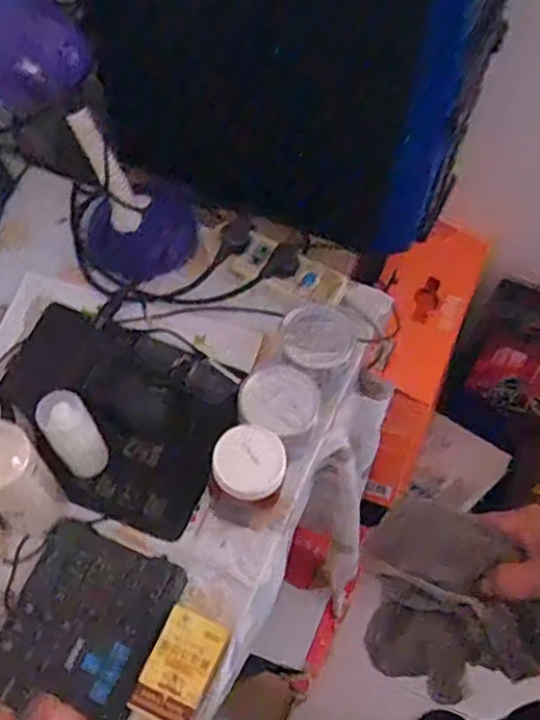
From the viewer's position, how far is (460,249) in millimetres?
1223

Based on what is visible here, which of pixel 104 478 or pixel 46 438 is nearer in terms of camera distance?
pixel 46 438

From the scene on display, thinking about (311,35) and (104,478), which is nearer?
(104,478)

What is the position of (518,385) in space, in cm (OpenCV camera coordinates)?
(46.2, 6.2, 131.7)

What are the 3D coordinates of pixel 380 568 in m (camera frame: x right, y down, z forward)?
(0.080, 0.157, 0.492)

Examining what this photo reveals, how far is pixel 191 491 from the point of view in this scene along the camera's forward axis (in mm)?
692

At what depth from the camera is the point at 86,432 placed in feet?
2.087

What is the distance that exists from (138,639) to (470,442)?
87.2 cm

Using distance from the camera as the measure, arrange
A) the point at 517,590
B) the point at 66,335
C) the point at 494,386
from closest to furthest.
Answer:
the point at 517,590, the point at 66,335, the point at 494,386

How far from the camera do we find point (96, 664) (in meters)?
0.590

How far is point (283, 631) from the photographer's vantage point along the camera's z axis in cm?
114.9

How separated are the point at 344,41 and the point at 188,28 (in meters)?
0.175

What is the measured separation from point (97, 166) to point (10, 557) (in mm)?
397

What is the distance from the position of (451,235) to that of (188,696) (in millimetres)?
893

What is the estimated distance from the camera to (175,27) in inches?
33.54

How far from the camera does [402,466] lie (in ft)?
4.032

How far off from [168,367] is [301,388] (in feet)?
0.543

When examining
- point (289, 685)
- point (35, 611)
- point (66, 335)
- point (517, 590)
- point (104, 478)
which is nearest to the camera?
point (517, 590)

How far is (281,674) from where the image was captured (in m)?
1.124

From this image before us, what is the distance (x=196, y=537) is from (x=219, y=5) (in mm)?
567

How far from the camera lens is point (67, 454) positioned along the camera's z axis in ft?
2.125

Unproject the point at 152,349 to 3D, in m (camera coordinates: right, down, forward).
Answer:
(-0.131, -0.004, 0.769)
